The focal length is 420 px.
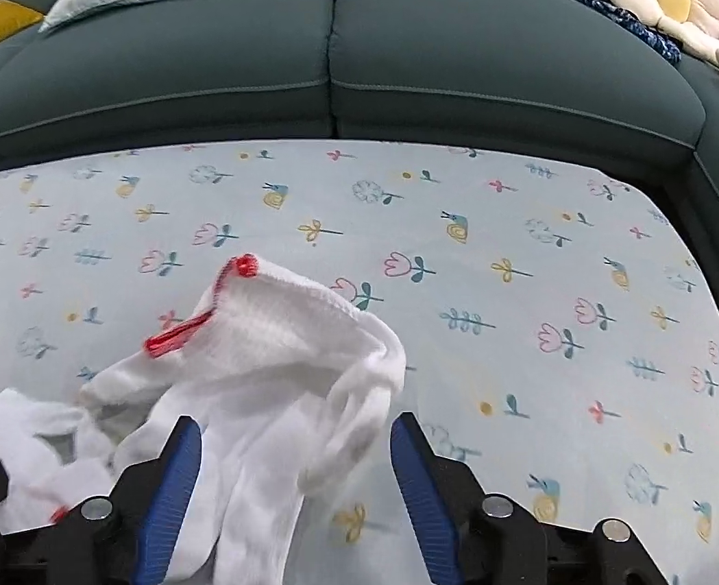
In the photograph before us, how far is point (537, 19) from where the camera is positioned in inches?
21.63

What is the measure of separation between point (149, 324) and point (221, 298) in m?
0.065

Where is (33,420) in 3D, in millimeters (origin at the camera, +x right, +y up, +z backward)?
(-132, -51, -131)

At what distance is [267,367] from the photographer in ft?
0.476

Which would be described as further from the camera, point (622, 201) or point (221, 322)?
point (622, 201)

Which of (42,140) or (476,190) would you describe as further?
(42,140)

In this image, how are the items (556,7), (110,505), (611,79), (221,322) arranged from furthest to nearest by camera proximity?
(556,7)
(611,79)
(221,322)
(110,505)

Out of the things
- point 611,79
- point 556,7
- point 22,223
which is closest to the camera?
point 22,223

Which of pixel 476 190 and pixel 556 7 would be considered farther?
pixel 556 7

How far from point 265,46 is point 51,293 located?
49.7cm

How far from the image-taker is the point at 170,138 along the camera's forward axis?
60.5cm

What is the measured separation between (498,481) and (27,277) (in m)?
0.255

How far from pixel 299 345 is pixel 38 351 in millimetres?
135

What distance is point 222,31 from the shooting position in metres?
0.521

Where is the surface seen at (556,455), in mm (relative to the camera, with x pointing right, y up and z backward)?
(80, -62, -147)

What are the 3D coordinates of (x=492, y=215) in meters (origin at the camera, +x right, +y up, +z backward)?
(0.072, 0.042, -0.220)

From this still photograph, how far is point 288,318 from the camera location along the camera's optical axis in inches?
5.30

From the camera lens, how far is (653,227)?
229 mm

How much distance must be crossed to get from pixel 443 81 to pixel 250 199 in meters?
0.449

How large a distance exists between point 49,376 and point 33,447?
0.145 feet

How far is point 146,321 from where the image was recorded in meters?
0.174

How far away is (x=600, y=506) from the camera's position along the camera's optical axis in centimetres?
13.4

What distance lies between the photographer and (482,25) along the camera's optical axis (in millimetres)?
528
